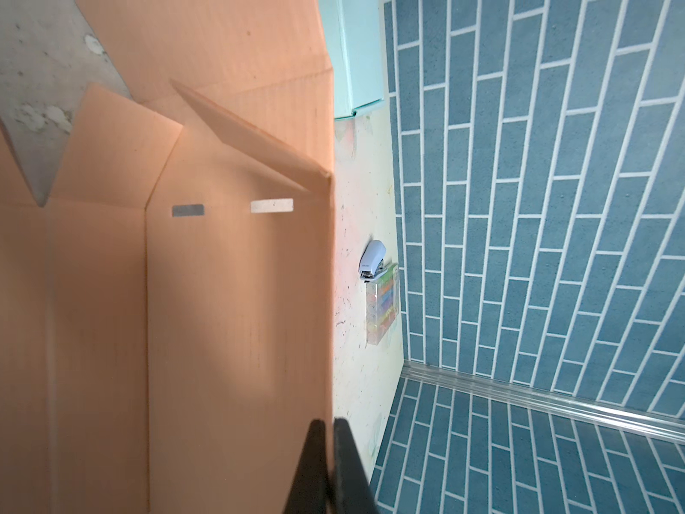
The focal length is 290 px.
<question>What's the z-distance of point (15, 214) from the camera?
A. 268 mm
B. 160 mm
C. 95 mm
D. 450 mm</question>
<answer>C</answer>
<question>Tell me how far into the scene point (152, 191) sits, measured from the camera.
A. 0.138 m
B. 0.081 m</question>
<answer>A</answer>
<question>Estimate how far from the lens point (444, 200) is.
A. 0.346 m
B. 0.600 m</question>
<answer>B</answer>
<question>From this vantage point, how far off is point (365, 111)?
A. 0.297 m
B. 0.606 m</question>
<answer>A</answer>
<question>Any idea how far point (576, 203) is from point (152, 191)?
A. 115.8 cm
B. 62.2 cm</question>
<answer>B</answer>
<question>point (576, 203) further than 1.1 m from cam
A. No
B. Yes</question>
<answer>A</answer>
